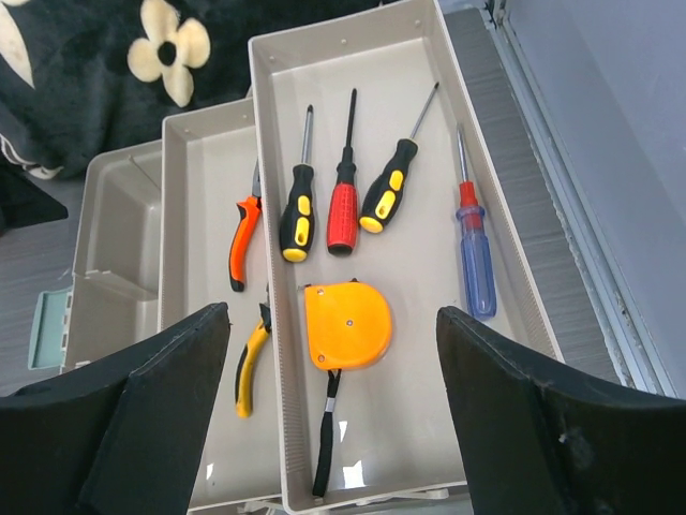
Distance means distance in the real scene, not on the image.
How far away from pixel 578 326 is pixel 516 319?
0.226m

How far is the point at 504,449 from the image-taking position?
90 millimetres

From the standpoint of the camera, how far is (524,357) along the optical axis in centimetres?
9.4

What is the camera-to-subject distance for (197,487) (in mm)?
341

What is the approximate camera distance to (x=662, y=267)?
434 millimetres

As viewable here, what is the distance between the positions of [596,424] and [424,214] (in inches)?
10.75

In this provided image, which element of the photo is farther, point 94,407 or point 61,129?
point 61,129

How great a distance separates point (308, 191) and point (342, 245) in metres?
0.059

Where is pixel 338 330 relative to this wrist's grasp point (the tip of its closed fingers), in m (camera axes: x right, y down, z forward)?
(0.003, 0.028, 0.131)

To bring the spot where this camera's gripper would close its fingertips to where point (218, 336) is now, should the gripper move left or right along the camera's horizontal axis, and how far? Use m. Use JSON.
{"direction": "left", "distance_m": 0.037}

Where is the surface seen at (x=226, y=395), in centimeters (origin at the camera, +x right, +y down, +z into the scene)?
(-9.6, 11.5, 36.4)

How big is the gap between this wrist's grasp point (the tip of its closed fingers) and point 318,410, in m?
0.157

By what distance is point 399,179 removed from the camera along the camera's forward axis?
319 mm

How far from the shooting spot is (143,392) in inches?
3.37

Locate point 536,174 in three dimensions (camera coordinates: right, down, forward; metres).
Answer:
(0.252, -0.111, 0.530)

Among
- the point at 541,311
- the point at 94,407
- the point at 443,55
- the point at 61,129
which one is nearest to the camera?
the point at 94,407

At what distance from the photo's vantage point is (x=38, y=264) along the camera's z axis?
0.616 metres

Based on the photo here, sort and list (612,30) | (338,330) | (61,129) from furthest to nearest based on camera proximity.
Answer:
(61,129) → (612,30) → (338,330)

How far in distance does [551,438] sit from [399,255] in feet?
0.807

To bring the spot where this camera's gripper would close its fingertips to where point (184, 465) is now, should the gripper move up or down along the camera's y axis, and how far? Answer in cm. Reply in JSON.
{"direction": "down", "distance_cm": 3.5}

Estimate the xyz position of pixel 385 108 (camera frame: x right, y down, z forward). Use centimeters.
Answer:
(4.2, -13.4, 36.7)

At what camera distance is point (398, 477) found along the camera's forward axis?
25.9cm

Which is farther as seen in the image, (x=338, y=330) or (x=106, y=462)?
(x=338, y=330)

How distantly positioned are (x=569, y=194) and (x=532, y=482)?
21.71 inches

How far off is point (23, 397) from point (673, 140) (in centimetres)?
49.7

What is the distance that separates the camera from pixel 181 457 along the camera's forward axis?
10.7 centimetres

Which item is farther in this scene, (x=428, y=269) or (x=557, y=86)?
(x=557, y=86)
